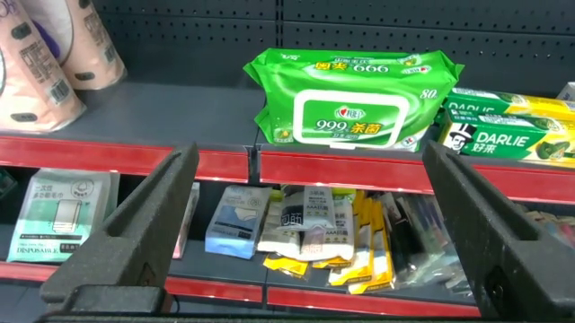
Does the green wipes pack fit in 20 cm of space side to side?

Yes.

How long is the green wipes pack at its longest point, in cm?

Judging from the image, the green wipes pack is about 17.8 cm long.

